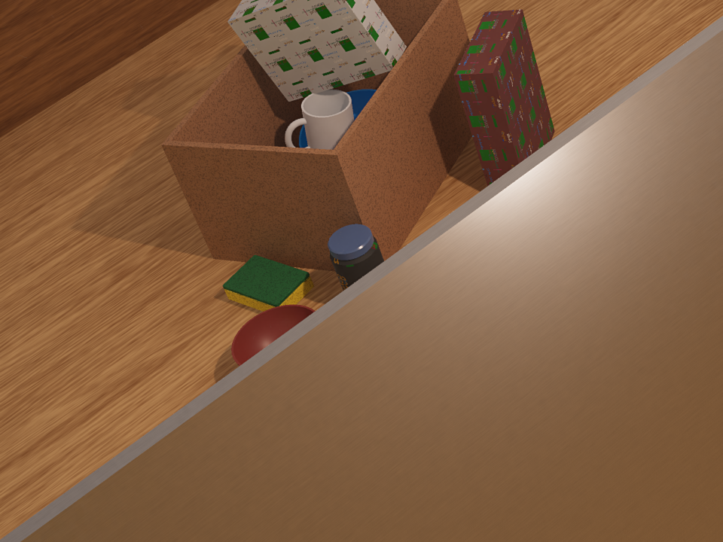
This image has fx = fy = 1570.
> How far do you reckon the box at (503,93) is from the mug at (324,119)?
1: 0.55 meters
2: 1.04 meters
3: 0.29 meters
3: 0.29 meters
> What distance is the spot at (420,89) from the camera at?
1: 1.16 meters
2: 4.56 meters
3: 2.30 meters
3: 2.30 meters
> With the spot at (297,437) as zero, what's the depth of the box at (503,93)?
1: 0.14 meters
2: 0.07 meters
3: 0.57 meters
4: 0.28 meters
3: 0.57 meters
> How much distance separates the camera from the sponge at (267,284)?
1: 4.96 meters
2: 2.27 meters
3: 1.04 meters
2: 2.27 meters
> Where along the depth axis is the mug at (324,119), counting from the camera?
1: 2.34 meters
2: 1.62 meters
1: 2.34 meters
